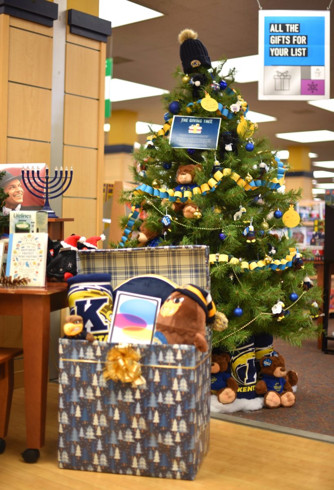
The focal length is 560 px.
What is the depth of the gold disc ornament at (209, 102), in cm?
302.0
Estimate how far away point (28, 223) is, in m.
2.50
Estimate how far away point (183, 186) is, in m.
3.02
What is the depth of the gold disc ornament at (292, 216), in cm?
309.4
